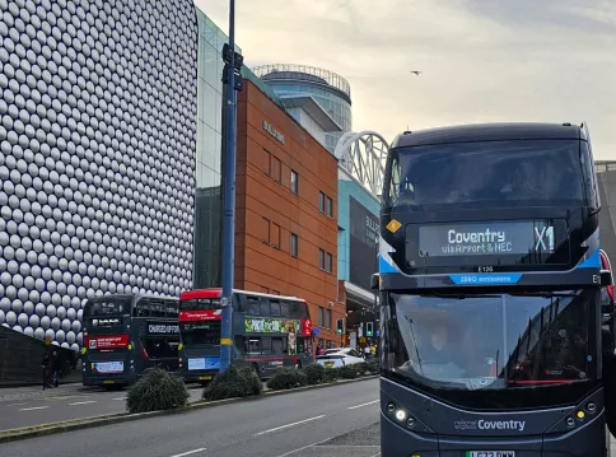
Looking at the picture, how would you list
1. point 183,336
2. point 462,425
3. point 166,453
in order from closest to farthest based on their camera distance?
point 462,425 < point 166,453 < point 183,336

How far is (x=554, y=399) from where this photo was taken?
9.27 m

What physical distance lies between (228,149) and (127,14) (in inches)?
1158

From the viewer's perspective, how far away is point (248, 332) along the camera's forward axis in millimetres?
36303

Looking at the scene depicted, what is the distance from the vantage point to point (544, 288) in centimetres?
956

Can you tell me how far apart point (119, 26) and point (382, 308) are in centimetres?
4517

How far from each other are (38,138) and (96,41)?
794 cm

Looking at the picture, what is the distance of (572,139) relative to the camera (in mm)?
10228

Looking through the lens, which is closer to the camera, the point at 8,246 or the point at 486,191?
the point at 486,191

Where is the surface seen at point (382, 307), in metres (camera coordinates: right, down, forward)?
(0.85, 0.90, 10.09)

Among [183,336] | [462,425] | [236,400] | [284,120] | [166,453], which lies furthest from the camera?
[284,120]

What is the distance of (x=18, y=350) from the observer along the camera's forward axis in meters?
39.7

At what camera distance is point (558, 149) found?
10.2 m

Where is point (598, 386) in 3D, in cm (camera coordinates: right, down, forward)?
(314, 170, 933)

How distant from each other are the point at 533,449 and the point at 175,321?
29.3 metres

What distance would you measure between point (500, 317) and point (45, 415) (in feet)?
47.9

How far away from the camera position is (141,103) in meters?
53.4

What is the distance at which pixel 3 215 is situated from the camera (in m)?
41.5

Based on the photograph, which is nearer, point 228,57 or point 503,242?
point 503,242

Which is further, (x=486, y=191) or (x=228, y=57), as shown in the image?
(x=228, y=57)

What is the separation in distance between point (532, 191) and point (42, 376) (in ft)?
106

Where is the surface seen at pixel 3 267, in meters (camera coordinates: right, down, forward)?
(-13.33, 1.81, 41.15)

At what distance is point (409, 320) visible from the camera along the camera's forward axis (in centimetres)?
990
